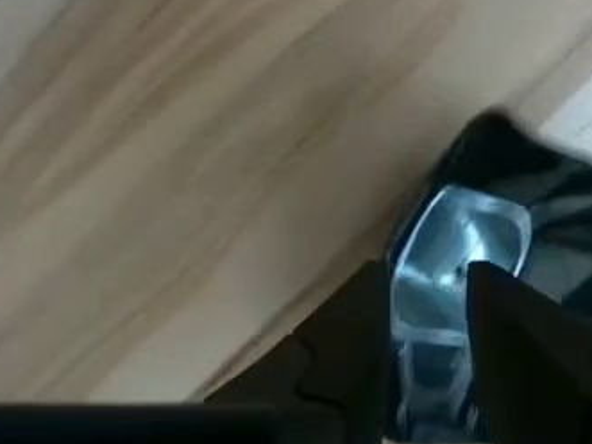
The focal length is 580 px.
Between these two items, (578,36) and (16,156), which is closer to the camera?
(16,156)

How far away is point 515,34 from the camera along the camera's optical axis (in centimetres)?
14.0

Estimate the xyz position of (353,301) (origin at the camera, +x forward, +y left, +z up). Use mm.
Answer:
(87, -9, -12)

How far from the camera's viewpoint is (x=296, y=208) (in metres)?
0.15

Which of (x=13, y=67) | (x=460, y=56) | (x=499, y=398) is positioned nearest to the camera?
(x=499, y=398)

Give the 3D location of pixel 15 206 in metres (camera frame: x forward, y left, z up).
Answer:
(0.127, 0.056, 0.003)

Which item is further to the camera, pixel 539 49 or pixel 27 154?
pixel 539 49

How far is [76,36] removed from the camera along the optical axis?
4.49 inches

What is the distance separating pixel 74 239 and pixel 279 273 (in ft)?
0.16

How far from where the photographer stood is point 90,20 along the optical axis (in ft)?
0.37

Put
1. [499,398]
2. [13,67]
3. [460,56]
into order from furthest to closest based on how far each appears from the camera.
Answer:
[460,56], [13,67], [499,398]

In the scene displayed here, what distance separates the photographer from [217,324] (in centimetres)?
15.5

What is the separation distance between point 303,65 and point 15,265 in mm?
75

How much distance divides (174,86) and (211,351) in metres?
0.07

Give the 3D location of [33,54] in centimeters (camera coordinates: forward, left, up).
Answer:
(11.4, 4.8, 3.1)

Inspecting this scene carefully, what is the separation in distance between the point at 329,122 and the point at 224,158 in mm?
26

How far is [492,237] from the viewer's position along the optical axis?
12.9cm

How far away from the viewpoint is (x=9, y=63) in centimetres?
11.3

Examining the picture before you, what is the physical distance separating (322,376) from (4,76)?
8.7 centimetres

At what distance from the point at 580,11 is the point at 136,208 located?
122 millimetres

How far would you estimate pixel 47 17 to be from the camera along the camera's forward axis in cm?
11.1

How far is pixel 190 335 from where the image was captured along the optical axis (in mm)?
154

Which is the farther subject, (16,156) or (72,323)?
(72,323)
